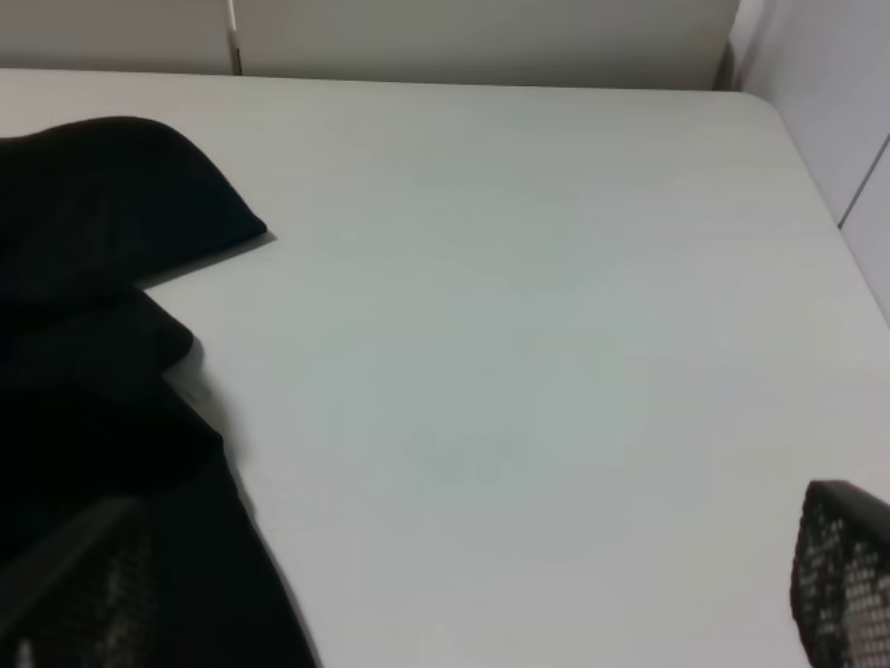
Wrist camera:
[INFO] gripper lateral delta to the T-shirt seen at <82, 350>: 18.8 centimeters left.
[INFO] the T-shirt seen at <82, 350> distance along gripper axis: 32.5 centimeters.
